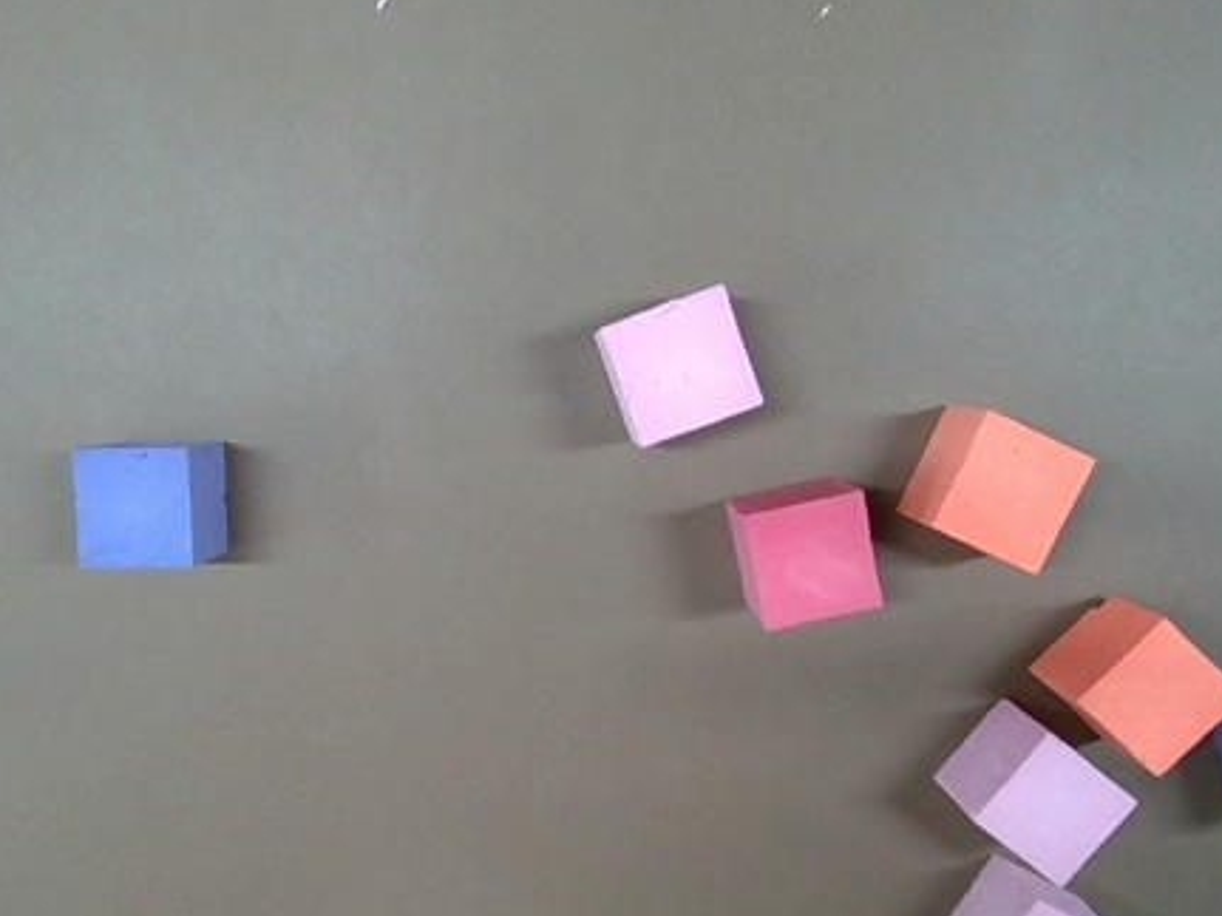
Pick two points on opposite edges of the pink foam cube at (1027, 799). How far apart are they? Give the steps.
True size ≈ 5.9 cm
Opposite edges: (998, 837), (1071, 746)
Size in pixels = √((1071 − 998)² + (837 − 746)²) = 117 px
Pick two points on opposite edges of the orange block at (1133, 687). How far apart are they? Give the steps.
True size ≈ 6.1 cm
Opposite edges: (1097, 726), (1183, 636)
Size in pixels = √((1183 − 1097)² + (726 − 636)²) = 124 px
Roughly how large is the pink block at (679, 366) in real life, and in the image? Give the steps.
True size ≈ 6.5 cm
Opposite edges: (613, 390), (744, 344)
Size in pixels = √((744 − 613)² + (390 − 344)²) = 139 px
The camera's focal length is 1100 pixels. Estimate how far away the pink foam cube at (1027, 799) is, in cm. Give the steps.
Depth = focal length × true size ÷ size in pixels = 1100 × 5.9 ÷ 117 = 55.5 cm
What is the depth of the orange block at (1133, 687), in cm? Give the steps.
Depth = focal length × true size ÷ size in pixels = 1100 × 6.1 ÷ 124 = 54.1 cm
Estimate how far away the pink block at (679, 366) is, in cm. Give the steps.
Depth = focal length × true size ÷ size in pixels = 1100 × 6.5 ÷ 139 = 51.4 cm
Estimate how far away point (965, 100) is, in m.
0.549
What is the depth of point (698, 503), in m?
0.591
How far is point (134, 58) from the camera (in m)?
0.554
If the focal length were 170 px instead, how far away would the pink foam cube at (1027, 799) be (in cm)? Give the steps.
Depth = focal length × true size ÷ size in pixels = 170 × 5.9 ÷ 117 = 8.6 cm
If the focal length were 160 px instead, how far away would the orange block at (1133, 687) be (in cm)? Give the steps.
Depth = focal length × true size ÷ size in pixels = 160 × 6.1 ÷ 124 = 7.9 cm
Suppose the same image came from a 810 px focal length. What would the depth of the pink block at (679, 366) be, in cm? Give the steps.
Depth = focal length × true size ÷ size in pixels = 810 × 6.5 ÷ 139 = 37.9 cm
